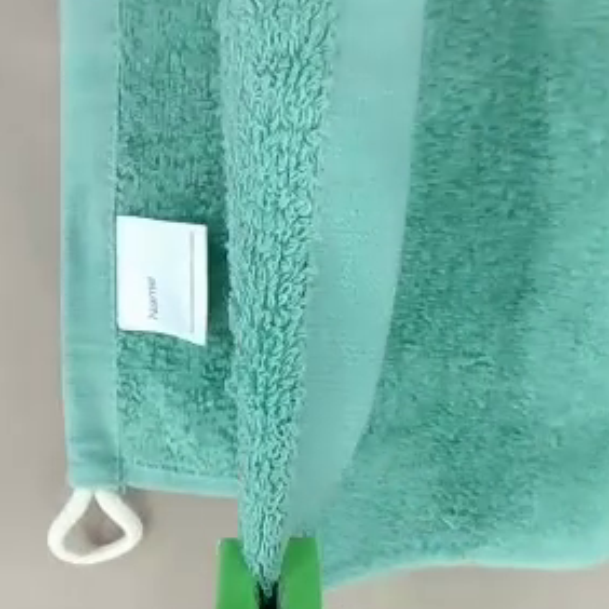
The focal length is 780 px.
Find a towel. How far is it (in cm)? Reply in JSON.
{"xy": [489, 173], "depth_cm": 18.9}
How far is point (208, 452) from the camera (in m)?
0.23
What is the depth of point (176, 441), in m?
0.23
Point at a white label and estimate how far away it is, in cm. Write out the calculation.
Position in the image: (158, 281)
Edge pixels: (163, 221), (163, 333)
Size in the image = 333 − 221 = 112 px
Real size ≈ 3.1 cm
Depth = focal length × real size / size in the image = 780 × 3.1 / 112 = 21.6 cm
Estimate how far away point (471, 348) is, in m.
0.20
